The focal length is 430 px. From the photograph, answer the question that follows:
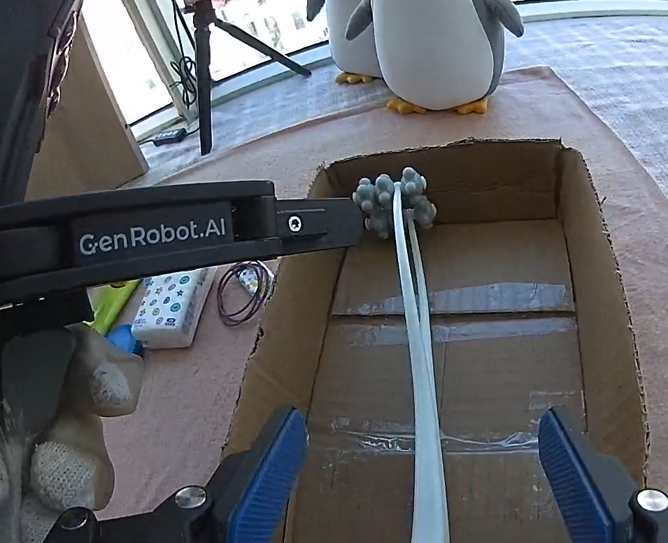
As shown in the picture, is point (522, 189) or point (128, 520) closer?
point (128, 520)

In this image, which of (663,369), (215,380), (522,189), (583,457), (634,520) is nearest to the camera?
(634,520)

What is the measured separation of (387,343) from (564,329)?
0.10m

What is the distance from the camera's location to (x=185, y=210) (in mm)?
91

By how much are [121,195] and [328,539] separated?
0.626 feet

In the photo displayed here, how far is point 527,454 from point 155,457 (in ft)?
0.79

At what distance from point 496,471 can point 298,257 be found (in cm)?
16.1

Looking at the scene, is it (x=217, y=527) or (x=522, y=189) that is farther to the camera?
(x=522, y=189)

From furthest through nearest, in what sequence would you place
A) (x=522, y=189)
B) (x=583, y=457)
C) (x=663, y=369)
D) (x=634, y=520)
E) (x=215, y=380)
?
(x=215, y=380) > (x=522, y=189) > (x=663, y=369) > (x=583, y=457) > (x=634, y=520)

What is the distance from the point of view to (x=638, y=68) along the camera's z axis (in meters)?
0.38

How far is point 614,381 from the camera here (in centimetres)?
15.3

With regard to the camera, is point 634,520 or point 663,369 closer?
point 634,520

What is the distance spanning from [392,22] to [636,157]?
0.25 meters

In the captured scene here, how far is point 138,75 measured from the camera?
0.61 metres

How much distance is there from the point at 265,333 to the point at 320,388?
0.184 ft

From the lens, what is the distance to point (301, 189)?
1.296 ft

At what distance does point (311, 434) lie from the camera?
234 mm

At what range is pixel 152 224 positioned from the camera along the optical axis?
3.38 inches

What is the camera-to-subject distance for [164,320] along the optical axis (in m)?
0.31

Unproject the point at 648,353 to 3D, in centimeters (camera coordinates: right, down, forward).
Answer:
(17.4, 4.5, 19.2)

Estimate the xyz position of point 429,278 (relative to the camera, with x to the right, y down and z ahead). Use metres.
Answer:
(0.061, 0.005, 0.273)

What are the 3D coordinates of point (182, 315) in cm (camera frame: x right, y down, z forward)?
(-11.3, 3.0, 30.8)

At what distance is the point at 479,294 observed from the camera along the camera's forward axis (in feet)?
0.82
